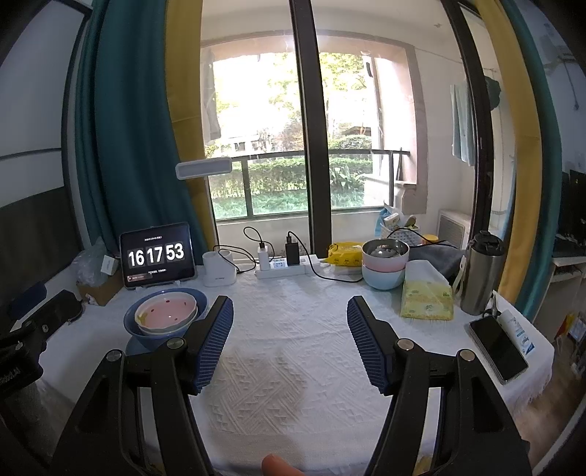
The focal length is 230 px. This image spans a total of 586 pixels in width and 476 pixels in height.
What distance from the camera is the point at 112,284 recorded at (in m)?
0.521

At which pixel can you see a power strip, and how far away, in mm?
(280, 271), 639 mm

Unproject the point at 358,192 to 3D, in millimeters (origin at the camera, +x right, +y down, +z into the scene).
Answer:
(729, -502, 2294)

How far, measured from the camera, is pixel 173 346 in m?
0.074

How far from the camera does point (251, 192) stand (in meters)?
2.165

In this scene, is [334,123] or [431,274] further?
[334,123]

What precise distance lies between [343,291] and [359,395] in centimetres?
29.8

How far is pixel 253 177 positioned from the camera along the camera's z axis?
211.4 centimetres

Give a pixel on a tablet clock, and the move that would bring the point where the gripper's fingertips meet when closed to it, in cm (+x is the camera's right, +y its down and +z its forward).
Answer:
(156, 254), offset (-41.2, 1.2, 47.6)

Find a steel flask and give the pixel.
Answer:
(482,271)

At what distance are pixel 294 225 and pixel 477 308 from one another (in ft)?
6.281

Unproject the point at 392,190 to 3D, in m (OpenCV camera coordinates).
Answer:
(1.124, -0.538, 2.264)

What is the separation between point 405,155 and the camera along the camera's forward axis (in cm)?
214.1

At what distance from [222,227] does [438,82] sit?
288.8cm

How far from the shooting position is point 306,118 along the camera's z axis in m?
0.653

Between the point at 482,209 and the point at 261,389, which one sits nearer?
the point at 261,389

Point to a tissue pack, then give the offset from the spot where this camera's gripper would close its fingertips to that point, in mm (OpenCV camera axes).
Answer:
[427, 296], offset (280, 82, 260)

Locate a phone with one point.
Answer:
(498, 353)

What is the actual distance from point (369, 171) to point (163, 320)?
2.333 meters

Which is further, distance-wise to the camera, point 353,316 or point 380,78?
point 380,78

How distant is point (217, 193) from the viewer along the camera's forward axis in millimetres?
2154

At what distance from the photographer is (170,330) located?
0.292m
